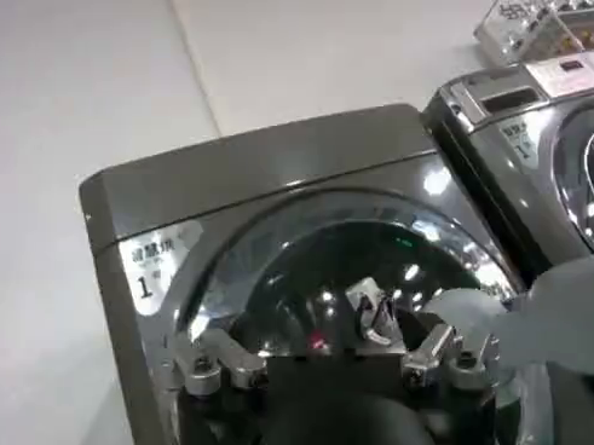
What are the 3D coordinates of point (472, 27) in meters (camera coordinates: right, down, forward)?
(1.153, -1.284, 2.587)

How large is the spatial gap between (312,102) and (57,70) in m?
1.22

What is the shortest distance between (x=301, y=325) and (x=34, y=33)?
7.069 feet

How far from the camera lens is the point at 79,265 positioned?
58.16 inches

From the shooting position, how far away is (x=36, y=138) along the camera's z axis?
1.70m

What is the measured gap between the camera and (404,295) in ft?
2.15

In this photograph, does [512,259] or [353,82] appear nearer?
[512,259]

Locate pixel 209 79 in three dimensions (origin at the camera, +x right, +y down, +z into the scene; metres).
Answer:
(-0.436, -0.718, 2.002)

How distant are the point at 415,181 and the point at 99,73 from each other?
68.96 inches

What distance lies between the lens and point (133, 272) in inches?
24.25

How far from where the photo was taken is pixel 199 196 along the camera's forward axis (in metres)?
0.68

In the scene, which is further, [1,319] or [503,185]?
[1,319]

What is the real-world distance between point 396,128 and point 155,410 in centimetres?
67.7

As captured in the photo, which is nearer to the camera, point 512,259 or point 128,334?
point 128,334

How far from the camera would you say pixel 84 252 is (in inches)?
59.19

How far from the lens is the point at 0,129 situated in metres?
1.69

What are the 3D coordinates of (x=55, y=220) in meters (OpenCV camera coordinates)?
(-0.930, -0.007, 1.540)

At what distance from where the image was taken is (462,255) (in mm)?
647

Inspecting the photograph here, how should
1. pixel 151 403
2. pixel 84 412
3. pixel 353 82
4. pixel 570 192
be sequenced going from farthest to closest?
pixel 353 82, pixel 84 412, pixel 570 192, pixel 151 403

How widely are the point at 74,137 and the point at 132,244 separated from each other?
1.36 m

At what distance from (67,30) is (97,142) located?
722mm

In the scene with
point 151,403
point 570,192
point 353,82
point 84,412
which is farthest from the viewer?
point 353,82

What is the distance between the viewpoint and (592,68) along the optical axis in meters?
0.98
